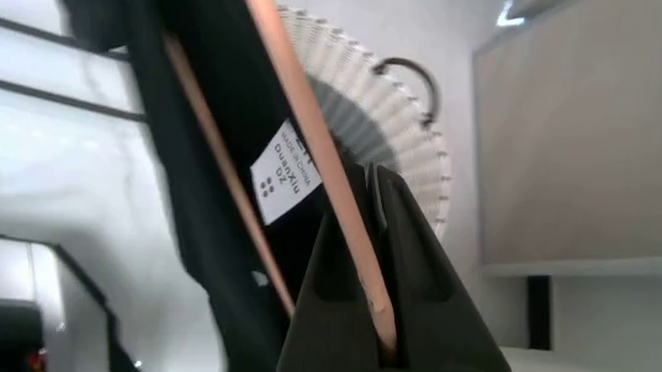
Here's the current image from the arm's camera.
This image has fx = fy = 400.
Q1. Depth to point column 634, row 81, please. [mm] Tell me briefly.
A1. Estimated at 1000 millimetres.

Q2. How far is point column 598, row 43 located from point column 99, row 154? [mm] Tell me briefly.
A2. Close to 1332 millimetres.

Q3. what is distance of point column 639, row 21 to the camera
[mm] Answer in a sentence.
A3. It's 1018 millimetres away.

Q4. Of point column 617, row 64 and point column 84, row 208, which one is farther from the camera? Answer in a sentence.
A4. Point column 617, row 64 is further.

